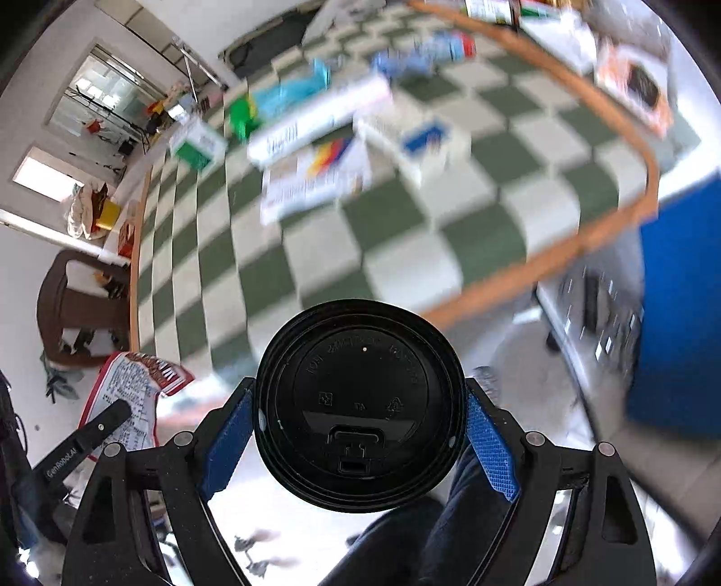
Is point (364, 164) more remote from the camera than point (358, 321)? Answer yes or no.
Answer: Yes
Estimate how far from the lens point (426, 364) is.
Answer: 105 mm
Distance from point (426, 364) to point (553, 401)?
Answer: 968 mm
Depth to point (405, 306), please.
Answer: 262 mm
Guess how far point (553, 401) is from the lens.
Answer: 748 mm
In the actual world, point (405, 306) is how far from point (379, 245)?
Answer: 64 mm
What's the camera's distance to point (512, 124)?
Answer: 237 mm
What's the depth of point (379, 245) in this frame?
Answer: 264 mm
